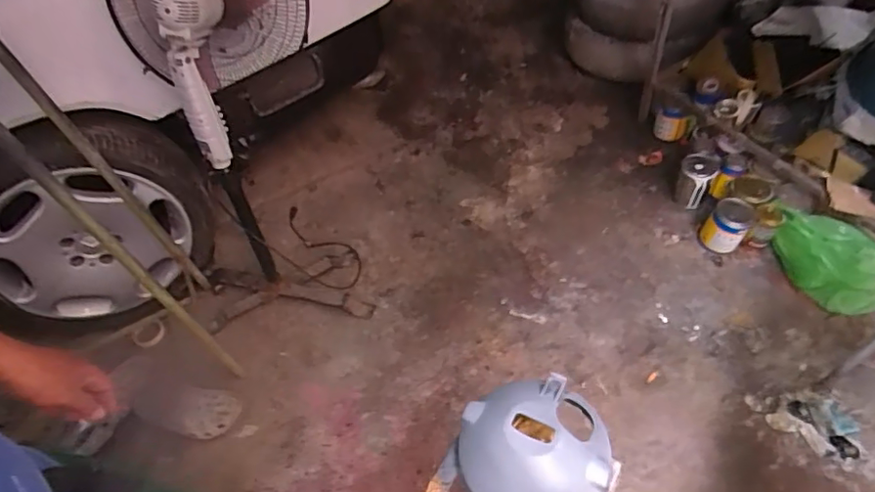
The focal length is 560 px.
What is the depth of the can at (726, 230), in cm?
157.5
